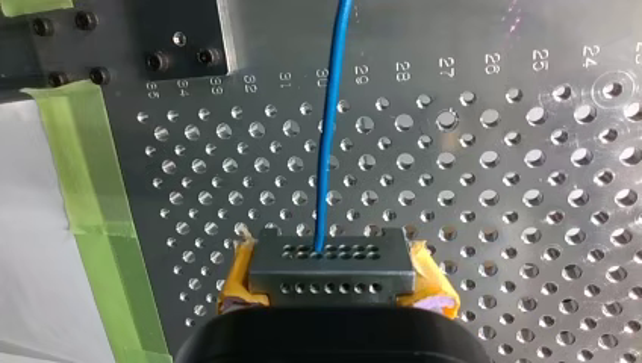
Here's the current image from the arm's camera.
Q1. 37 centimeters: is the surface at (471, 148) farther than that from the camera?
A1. Nope

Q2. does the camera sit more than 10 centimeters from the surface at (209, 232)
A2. Yep

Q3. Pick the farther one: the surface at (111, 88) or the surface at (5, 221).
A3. The surface at (5, 221)

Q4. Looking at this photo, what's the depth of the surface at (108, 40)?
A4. 25.4 centimeters

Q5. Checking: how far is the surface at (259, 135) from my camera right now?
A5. 25.0 centimeters

